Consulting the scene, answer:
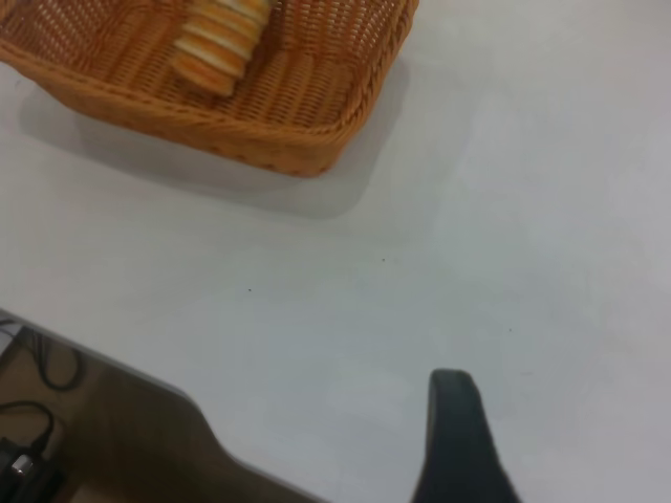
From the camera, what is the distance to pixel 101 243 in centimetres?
47.6

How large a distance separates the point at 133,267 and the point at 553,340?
12.03 inches

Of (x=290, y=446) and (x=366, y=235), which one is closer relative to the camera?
(x=290, y=446)

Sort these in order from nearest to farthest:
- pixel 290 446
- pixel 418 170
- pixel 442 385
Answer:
pixel 442 385 → pixel 290 446 → pixel 418 170

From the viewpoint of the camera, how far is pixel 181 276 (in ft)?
1.528

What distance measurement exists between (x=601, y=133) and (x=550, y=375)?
232 millimetres

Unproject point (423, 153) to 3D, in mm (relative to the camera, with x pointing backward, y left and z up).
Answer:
(-532, -77, 86)

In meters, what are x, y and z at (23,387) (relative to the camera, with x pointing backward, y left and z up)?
(-1.283, 0.611, -0.262)

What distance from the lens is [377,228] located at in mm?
494

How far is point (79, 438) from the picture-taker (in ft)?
4.075

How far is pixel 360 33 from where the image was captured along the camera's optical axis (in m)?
0.545

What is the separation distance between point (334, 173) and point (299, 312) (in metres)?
0.128

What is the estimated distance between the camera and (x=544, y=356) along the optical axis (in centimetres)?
44.8

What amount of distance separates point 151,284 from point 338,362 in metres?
0.146

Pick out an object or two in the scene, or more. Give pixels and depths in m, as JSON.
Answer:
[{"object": "basket", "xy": [315, 115], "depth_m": 0.533}]

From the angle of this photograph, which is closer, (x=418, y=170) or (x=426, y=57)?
(x=418, y=170)

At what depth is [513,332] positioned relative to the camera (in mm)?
456

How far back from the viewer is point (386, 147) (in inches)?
21.01
